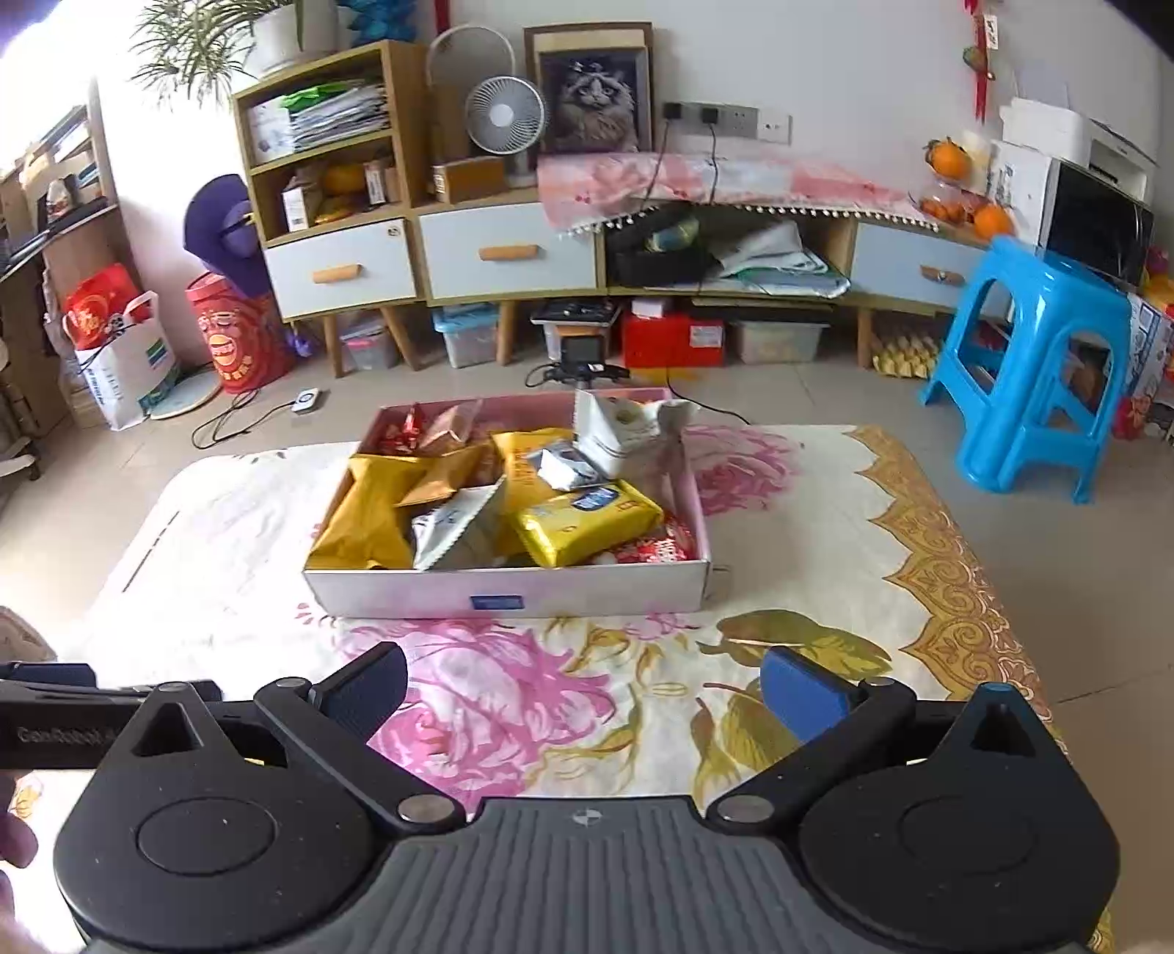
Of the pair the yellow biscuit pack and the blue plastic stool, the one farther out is the blue plastic stool.
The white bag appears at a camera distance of 35 centimetres.
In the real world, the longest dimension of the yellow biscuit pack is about 8 centimetres.
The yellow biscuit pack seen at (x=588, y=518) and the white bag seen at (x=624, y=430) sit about 7 centimetres from each other.
